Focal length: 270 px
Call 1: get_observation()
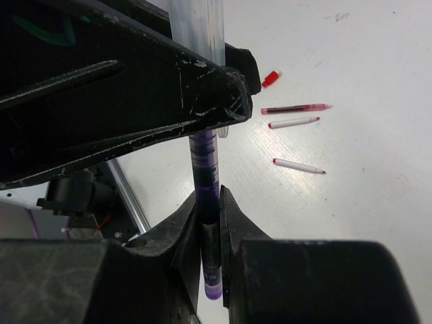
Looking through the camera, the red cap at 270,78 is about 49.9 centimeters away.
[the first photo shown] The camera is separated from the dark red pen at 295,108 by 47.1 centimeters.
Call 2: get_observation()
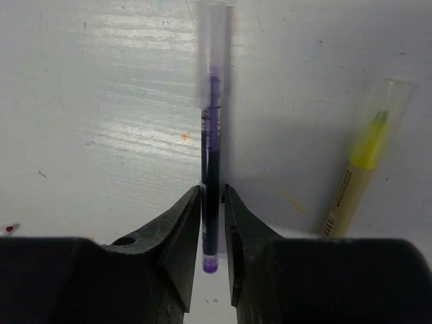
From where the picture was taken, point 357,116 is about 12.0 centimeters away.
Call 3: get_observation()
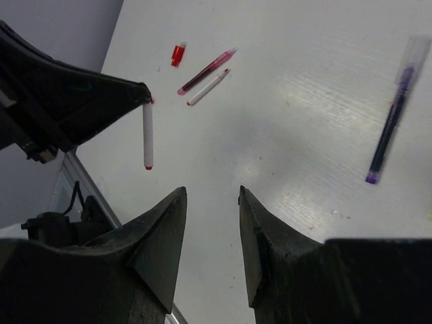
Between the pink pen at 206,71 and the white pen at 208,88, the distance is 2.6 centimeters.
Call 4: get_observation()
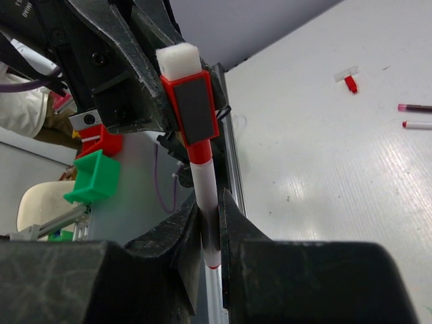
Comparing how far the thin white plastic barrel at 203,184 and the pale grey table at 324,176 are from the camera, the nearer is the thin white plastic barrel.
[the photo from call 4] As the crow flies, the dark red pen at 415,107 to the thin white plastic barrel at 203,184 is 42.7 centimeters.
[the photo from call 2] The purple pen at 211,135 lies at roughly 13.4 centimeters from the camera.
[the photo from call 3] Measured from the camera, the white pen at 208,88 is 40.3 centimeters away.
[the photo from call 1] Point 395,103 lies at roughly 42.8 centimeters from the camera.
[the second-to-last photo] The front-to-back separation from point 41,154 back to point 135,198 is 32.1 centimeters.
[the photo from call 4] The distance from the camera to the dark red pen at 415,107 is 39.7 centimeters.
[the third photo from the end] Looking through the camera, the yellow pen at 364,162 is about 12.2 centimeters away.
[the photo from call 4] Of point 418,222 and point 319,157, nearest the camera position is point 418,222.
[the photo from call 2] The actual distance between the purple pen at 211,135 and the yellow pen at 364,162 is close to 7.3 centimeters.
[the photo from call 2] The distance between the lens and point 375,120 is 11.7 centimeters.
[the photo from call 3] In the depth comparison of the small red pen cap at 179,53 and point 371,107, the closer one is point 371,107.
